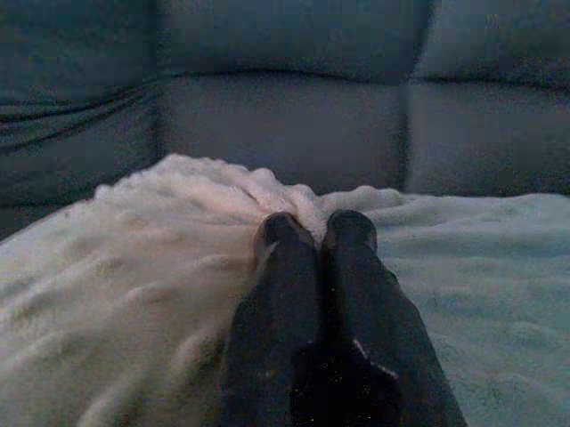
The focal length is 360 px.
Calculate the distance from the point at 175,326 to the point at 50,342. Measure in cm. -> ~2.4 cm
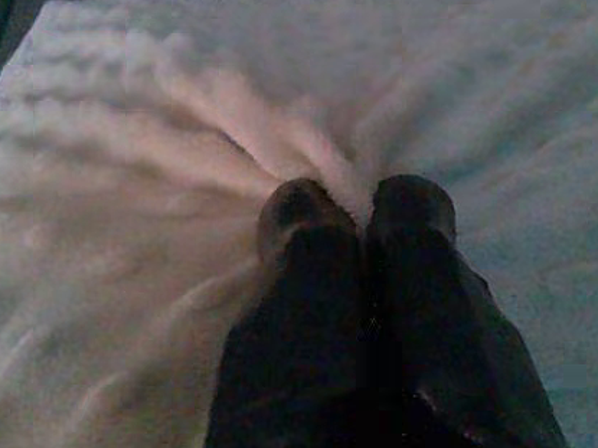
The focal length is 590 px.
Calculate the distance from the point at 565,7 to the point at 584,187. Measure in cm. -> ~5.7 cm
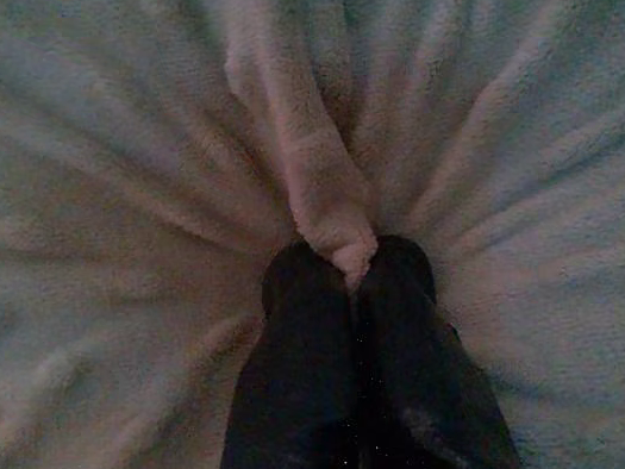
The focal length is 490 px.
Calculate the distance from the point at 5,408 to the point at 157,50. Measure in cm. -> ~6.7 cm
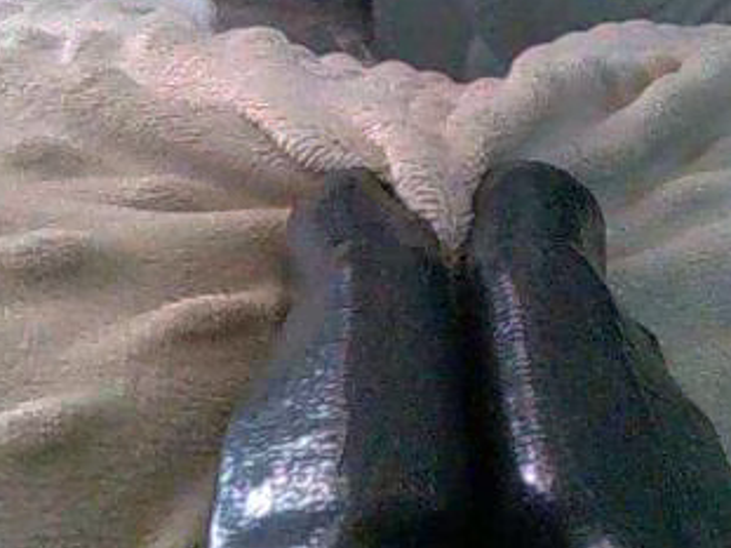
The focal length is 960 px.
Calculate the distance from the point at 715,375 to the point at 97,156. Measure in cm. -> ~8.0 cm
